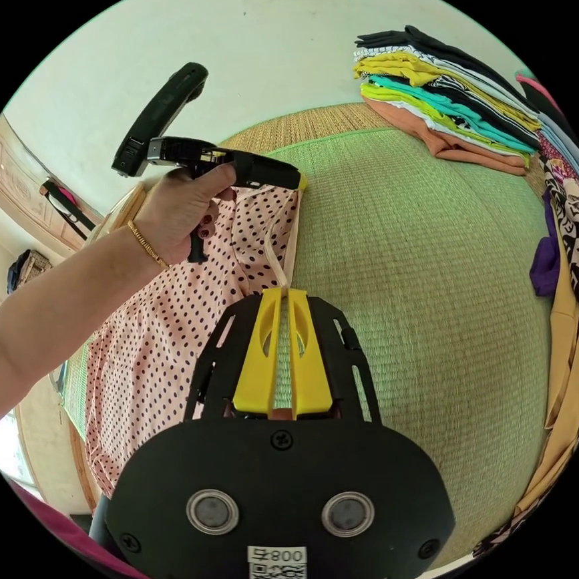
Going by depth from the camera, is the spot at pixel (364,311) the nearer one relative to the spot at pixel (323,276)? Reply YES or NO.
YES.
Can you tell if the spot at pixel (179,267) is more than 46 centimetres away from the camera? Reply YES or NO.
NO.
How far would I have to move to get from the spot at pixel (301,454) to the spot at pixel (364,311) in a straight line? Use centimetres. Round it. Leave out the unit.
16
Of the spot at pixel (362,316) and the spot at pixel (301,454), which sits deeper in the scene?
spot at pixel (362,316)
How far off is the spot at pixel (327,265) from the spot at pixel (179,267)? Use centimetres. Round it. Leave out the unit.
26
